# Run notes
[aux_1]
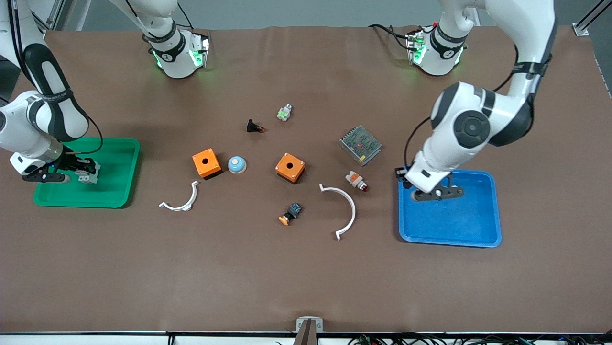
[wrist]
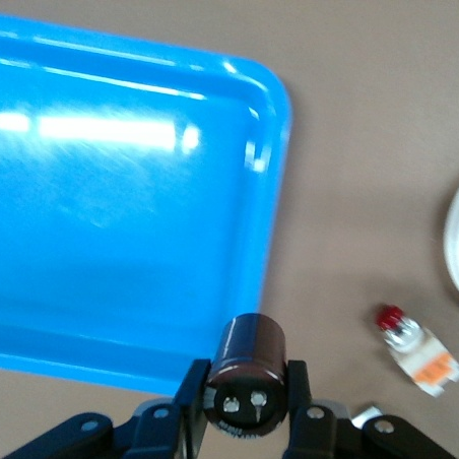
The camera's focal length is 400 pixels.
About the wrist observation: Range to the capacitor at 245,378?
132 millimeters.
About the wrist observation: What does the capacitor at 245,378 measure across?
27 millimeters.
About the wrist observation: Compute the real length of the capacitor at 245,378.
50 millimeters.
